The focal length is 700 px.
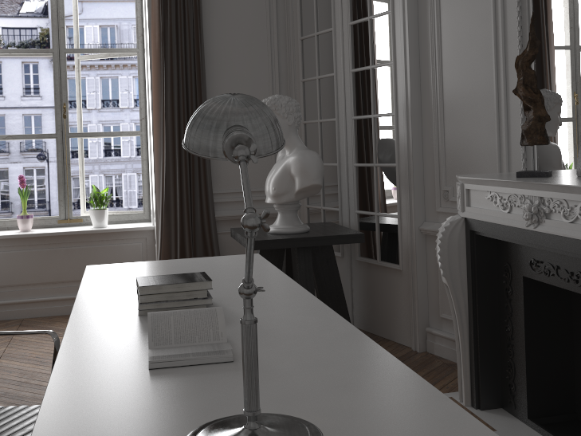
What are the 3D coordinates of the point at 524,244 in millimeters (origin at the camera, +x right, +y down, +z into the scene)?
(993, 109, 3037)

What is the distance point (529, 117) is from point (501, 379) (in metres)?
1.29

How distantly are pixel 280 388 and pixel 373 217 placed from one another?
3.22 metres

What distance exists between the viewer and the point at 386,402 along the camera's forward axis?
5.27 feet

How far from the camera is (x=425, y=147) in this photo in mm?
4402

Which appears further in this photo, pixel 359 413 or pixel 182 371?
pixel 182 371

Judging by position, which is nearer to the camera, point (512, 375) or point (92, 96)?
point (512, 375)

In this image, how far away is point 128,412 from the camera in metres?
1.60

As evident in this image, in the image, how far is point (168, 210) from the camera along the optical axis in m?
5.54

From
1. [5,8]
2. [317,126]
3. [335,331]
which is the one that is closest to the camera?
[335,331]

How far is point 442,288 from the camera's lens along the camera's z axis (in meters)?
4.38

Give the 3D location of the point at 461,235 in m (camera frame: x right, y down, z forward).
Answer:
(0.85, 0.08, 3.51)

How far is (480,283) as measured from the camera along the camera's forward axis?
137 inches

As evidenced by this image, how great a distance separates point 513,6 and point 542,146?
0.79 metres

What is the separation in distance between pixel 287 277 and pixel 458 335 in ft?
3.44

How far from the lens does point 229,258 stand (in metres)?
3.70

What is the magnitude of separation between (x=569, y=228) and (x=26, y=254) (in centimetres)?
445

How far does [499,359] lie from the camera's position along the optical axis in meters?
3.54

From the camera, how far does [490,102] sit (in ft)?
12.7

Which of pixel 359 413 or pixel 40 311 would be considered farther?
pixel 40 311

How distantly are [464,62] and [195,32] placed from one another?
233cm

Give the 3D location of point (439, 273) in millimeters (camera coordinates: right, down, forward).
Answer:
(912, 337, 4377)

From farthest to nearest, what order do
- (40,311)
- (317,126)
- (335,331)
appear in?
1. (40,311)
2. (317,126)
3. (335,331)
